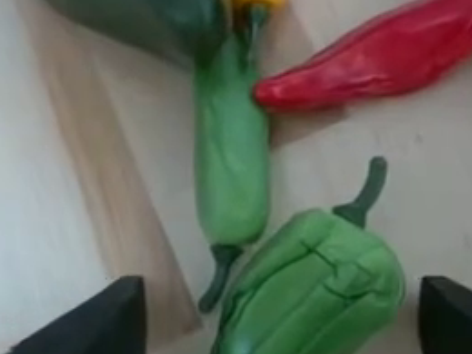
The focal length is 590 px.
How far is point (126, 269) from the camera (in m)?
0.114
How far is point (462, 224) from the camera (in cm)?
11.5
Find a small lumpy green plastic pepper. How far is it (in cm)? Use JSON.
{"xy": [300, 318], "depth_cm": 9.3}
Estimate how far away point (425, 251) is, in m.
0.114
